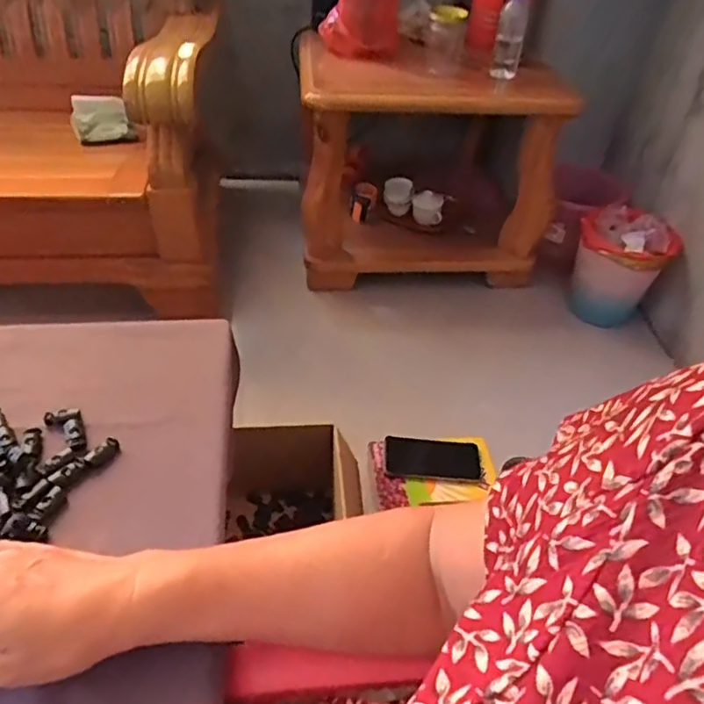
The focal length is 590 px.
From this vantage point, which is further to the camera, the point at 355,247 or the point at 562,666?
the point at 355,247

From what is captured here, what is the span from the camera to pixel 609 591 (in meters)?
0.195

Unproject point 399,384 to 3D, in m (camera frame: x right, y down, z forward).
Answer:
(0.150, 0.103, 1.835)

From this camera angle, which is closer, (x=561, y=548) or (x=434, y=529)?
(x=561, y=548)

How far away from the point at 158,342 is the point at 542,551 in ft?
1.440

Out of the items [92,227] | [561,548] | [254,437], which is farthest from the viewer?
[92,227]

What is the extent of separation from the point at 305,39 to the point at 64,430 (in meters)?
1.365

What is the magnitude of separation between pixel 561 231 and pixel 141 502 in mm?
1439

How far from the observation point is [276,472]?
1.025 m

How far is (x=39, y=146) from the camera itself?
1.485 m

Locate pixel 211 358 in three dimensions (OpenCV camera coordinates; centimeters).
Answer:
(-13.5, 0.6, 56.0)

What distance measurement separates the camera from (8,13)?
154.9cm

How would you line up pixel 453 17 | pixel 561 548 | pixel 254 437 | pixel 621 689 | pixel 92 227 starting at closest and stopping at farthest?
1. pixel 621 689
2. pixel 561 548
3. pixel 254 437
4. pixel 92 227
5. pixel 453 17

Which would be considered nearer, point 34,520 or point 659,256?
point 34,520

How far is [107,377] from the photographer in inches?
21.06

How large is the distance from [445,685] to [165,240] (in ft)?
4.031

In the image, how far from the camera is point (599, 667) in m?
0.189

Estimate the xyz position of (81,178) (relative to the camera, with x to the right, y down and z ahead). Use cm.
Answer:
(-60.3, -38.6, 130.7)

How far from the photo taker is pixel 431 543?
38.0 centimetres

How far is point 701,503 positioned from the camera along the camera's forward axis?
0.620ft

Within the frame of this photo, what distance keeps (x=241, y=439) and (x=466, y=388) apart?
3.295 ft

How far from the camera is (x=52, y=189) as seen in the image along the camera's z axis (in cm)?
128.2

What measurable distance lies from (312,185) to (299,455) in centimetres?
79.9
